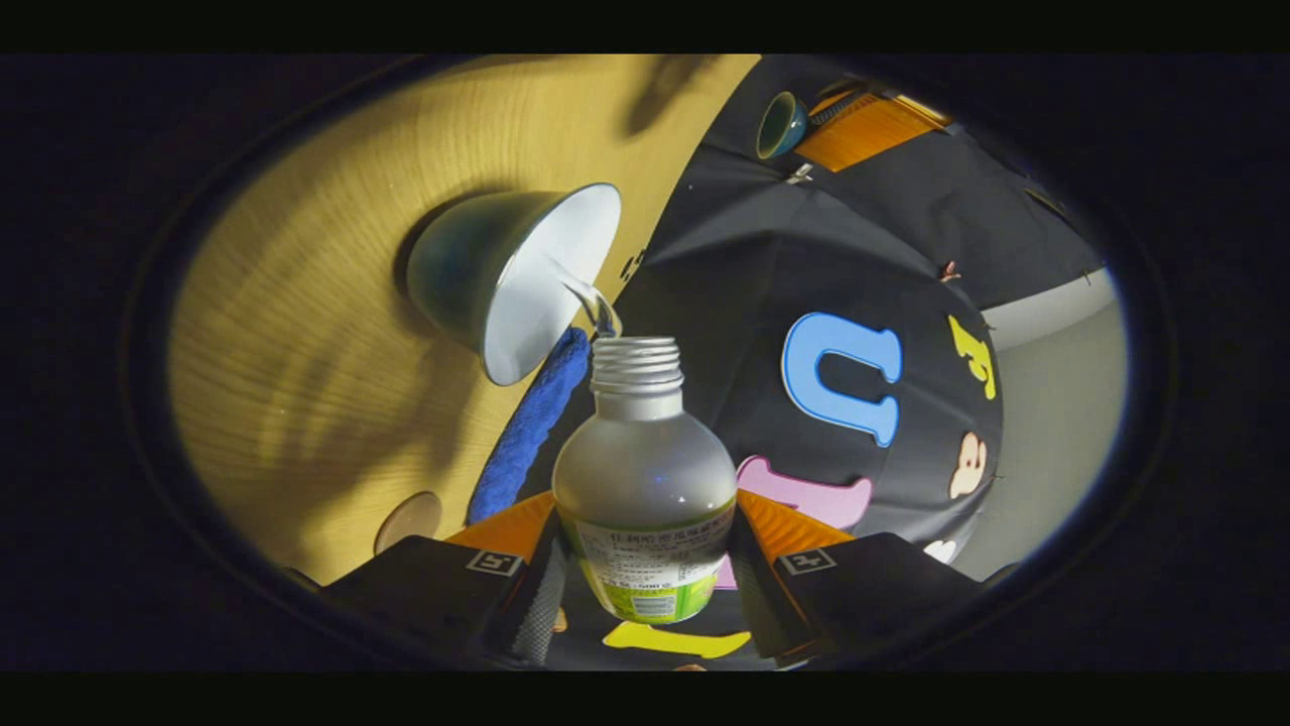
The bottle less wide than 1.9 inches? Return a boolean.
False

